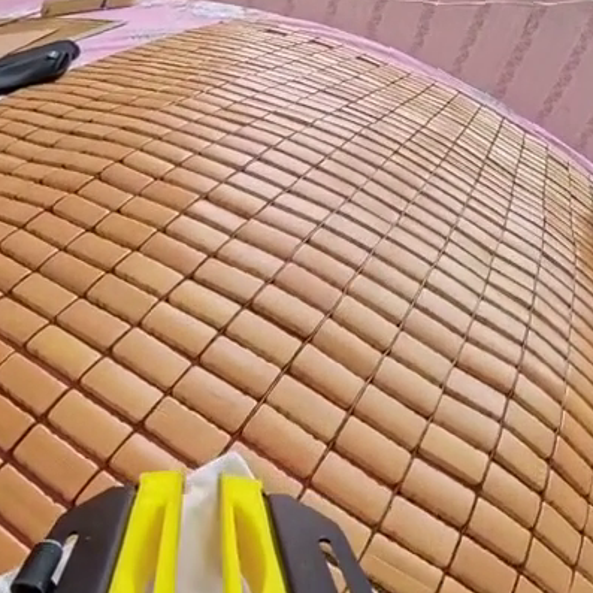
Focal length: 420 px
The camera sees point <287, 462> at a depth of 18 cm.
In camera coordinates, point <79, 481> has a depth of 15 cm.
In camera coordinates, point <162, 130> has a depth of 36 cm.
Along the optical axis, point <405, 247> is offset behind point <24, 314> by 11 cm.
